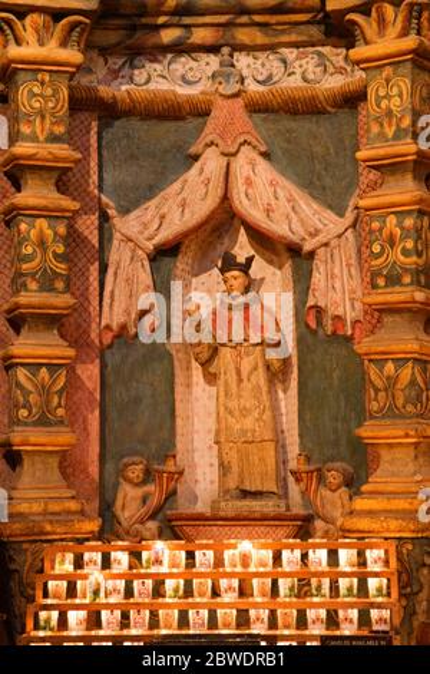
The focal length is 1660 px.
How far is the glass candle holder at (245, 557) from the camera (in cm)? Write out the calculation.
Edges: (244, 540), (247, 570)
Physical size: about 18.5 cm
Apparent size = sqrt((247 - 244)^2 + (570 - 540)^2) = 30 px
Distance = focal length * physical size / apparent size = 1660 * 18.5 / 30 = 1023.7 cm
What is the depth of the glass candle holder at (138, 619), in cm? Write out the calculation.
Edges: (139, 609), (139, 631)
Physical size: about 13.6 cm
Apparent size = 631 - 609 = 22 px
Distance = focal length * physical size / apparent size = 1660 * 13.6 / 22 = 1026.2 cm
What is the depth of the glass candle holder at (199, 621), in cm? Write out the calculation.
Edges: (197, 609), (197, 632)
Physical size: about 13.8 cm
Apparent size = 632 - 609 = 23 px
Distance = focal length * physical size / apparent size = 1660 * 13.8 / 23 = 996.0 cm
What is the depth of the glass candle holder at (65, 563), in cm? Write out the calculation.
Edges: (64, 552), (64, 573)
Physical size: about 13.1 cm
Apparent size = 573 - 552 = 21 px
Distance = focal length * physical size / apparent size = 1660 * 13.1 / 21 = 1035.5 cm
